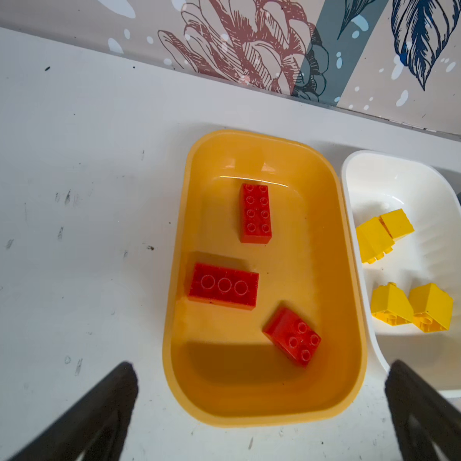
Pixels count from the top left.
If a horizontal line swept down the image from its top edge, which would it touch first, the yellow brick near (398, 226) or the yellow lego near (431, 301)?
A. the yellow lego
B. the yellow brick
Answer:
B. the yellow brick
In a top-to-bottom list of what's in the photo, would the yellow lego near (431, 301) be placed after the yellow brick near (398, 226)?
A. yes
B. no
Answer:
A. yes
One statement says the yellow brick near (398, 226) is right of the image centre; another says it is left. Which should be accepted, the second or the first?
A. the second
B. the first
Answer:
B. the first
